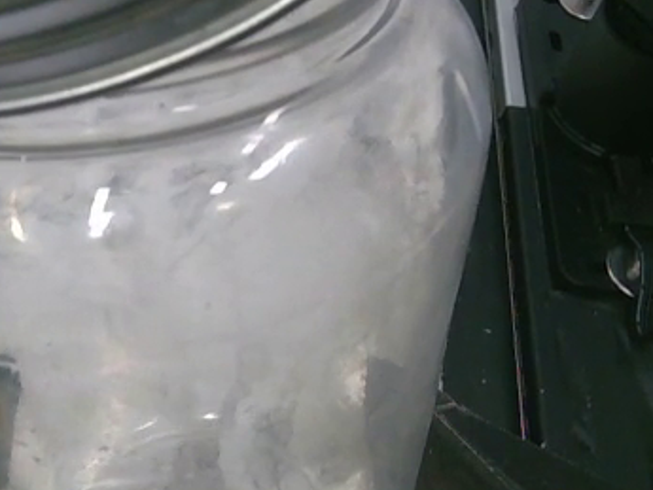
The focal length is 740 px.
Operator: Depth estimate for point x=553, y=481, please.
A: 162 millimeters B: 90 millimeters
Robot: B
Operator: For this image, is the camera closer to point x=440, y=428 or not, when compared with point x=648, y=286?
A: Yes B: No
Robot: A
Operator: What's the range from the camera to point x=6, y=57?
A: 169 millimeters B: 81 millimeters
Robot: B
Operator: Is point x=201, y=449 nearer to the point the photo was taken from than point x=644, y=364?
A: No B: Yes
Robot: B
